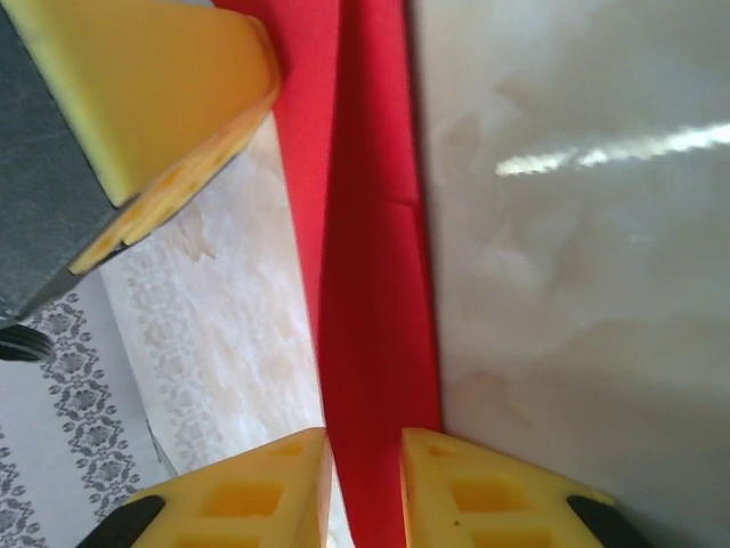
Estimate how far from the lens pixel column 32, row 220 is. Somewhere near 68 millimeters.
Estimate how far from the lens pixel column 335, row 43 is. Somewhere near 72 millimeters.
Estimate how far from the lens pixel column 203, row 438 is. Somewhere near 310 millimeters.
Estimate how far from the lens pixel column 632, row 337 is. Somewhere near 53 millimeters.
Estimate how far from the lens pixel column 215, row 361 is. Somewhere near 220 millimeters.
